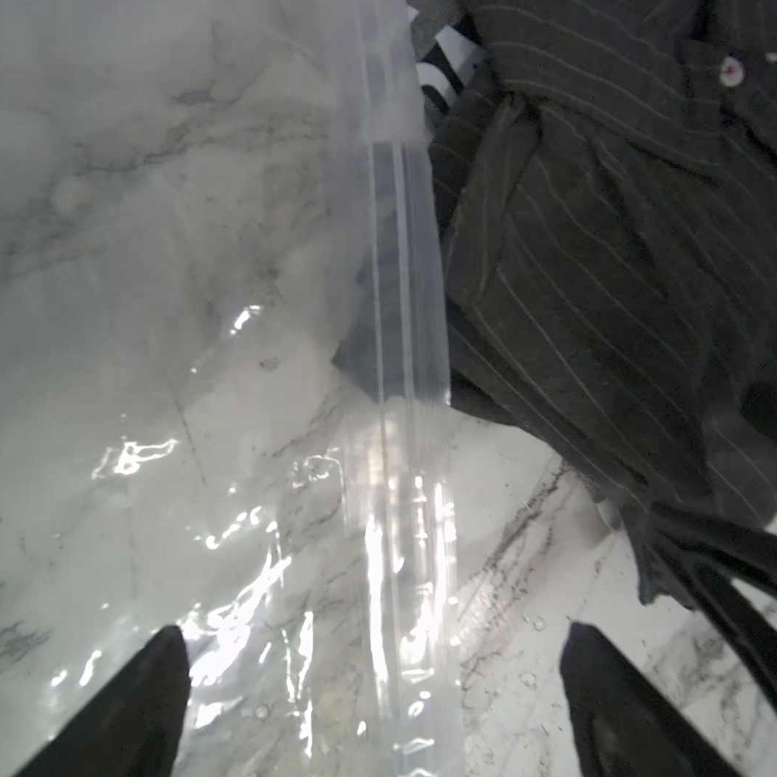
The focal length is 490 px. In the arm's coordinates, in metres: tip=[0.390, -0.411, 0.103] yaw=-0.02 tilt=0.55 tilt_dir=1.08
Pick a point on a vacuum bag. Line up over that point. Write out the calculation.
Vacuum bag: pixel (260, 533)
Going straight down, the gripper lands at: (304, 521)
Gap right in the image ≈ -0.016 m
Gap up in the image ≈ -0.003 m
Image right, in the arm's axes = (cos(yaw), sin(yaw)) = (cos(-0.02), sin(-0.02)) = (1.000, -0.020)
Image up, in the arm's axes = (-sin(yaw), cos(yaw)) = (0.020, 1.000)
Move = gap right × image right + gap up × image up = -0.016 × (1.000, -0.020) + (-0.003) × (0.020, 1.000) = (-0.016, -0.003) m
Goal = tip + move = (0.390, -0.411) + (-0.016, -0.003) = (0.374, -0.414) m
Length of the move = √((-0.016)² + (-0.003)²) = 0.016 m
Lined up already (within 0.02 m)? 0.016 < 0.02, so yes
